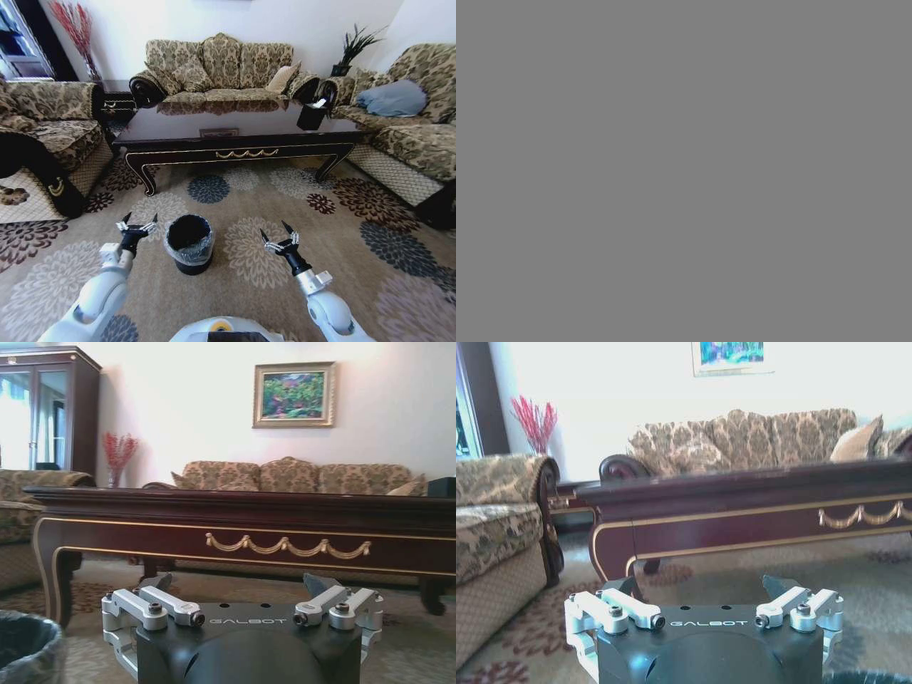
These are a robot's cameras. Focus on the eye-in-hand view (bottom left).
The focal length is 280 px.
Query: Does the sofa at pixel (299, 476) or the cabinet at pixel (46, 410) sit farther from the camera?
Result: cabinet
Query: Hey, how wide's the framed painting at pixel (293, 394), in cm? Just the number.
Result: 80
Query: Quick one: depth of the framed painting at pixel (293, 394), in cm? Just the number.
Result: 282
